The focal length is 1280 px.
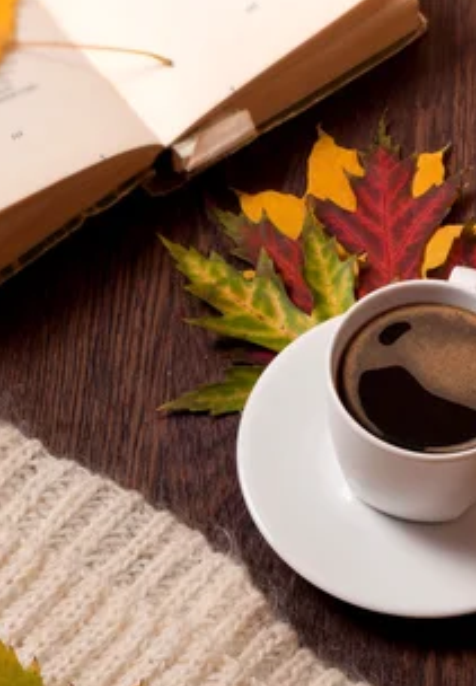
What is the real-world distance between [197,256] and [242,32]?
160 mm

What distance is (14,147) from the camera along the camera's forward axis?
0.81 m

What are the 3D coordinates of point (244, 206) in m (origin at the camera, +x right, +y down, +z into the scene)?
(0.00, -0.09, 0.82)

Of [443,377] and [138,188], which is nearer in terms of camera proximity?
[443,377]

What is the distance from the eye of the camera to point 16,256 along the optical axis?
0.81 metres

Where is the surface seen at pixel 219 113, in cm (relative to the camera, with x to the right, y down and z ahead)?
(-1, -15, 83)

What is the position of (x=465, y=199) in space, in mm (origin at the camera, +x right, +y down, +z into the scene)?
(145, -91, 829)

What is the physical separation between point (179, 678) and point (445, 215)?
343 mm

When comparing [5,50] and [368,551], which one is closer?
[368,551]

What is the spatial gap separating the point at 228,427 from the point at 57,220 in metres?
0.18

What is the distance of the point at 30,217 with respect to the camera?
0.80m

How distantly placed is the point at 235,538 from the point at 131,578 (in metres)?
0.08

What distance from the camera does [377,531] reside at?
693mm

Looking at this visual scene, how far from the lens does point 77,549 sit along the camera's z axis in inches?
26.5

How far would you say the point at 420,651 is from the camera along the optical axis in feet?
2.27

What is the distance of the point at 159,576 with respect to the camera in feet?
2.20

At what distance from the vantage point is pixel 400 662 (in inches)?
27.1

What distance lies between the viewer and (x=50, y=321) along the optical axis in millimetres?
799

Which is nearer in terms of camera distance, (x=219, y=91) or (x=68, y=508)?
(x=68, y=508)

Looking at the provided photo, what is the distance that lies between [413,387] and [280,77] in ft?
0.94

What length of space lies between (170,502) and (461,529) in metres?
0.16
